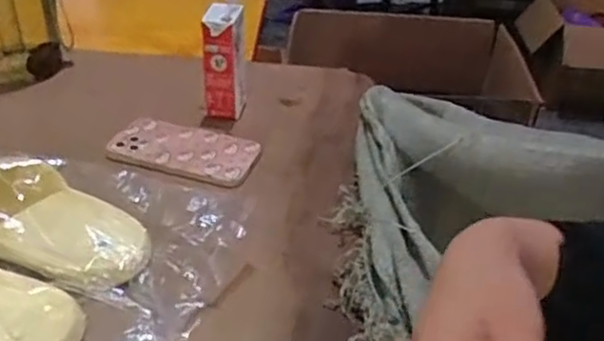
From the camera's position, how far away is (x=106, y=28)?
1.077 metres

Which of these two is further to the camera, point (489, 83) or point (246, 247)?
point (489, 83)

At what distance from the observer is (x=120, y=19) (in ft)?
3.523

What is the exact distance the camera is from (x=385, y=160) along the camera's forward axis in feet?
2.157

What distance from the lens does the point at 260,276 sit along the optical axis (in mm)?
580

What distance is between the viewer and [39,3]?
796 millimetres

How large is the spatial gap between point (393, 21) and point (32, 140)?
738mm

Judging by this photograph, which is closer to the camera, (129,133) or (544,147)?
(544,147)

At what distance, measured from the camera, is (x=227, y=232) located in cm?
55.0

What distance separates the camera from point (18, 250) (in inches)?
22.33

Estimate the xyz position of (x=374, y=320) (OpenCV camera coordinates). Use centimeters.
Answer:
(5.8, 12.0, 51.4)

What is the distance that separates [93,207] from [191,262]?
131 millimetres

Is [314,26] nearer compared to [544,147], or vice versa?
[544,147]

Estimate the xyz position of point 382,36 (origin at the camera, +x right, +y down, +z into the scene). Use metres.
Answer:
(0.167, -0.276, 1.314)

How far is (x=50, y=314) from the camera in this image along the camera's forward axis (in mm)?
481

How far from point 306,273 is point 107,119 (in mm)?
400

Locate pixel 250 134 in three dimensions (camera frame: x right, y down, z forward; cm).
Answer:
(-6.5, -4.5, 81.7)

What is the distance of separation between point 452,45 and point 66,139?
2.596 feet

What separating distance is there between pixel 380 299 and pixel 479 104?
593mm

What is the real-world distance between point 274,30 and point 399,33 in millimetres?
1018

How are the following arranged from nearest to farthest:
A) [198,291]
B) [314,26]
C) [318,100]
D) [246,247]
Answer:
[198,291], [246,247], [318,100], [314,26]

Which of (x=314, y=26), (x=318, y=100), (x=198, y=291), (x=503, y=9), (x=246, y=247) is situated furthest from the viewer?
(x=503, y=9)

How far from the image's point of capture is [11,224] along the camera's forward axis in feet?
1.783
